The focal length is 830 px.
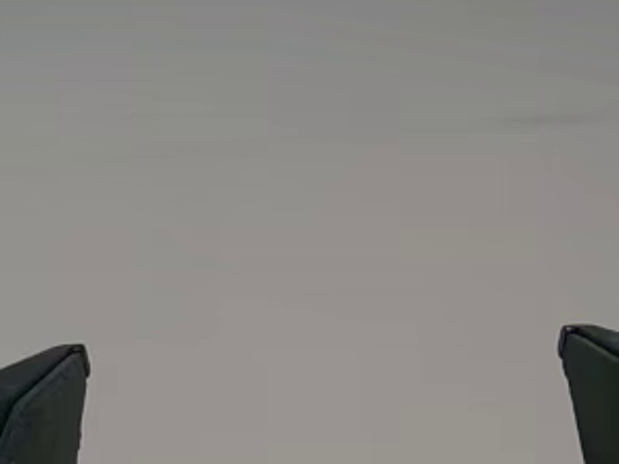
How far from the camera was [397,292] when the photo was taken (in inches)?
14.28

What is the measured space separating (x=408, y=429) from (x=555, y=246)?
0.498 ft

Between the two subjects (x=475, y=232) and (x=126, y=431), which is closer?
(x=126, y=431)

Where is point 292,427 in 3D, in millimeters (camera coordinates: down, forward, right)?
(69, 288, -6)

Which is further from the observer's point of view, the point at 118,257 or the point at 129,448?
the point at 118,257

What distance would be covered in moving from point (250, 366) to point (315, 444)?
0.155ft

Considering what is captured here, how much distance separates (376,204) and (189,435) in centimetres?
18.8

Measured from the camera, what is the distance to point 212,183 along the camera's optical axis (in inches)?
17.45

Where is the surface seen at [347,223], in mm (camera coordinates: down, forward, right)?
(-3, 413, 19)

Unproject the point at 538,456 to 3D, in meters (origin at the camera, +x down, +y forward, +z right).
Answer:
(0.077, 0.282, 0.079)

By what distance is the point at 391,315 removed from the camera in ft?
1.14

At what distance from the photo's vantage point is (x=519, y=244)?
1.321ft

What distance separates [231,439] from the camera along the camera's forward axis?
0.920 feet

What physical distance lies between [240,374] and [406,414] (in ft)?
0.21

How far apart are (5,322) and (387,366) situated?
15.6 centimetres

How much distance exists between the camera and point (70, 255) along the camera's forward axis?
37.9 centimetres

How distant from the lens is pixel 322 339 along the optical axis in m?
0.33

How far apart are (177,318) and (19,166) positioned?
0.559 ft

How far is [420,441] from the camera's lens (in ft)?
0.94

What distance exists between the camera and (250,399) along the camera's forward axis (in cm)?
29.8
